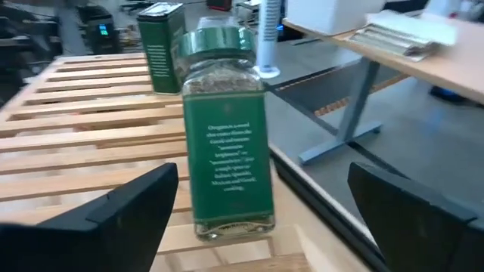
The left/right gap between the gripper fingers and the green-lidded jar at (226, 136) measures 17mm to the left.
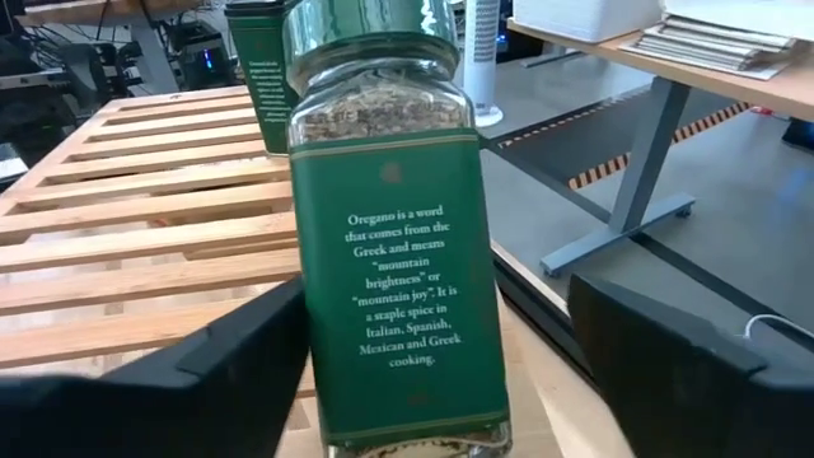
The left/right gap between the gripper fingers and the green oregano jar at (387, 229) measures 14mm to the left.
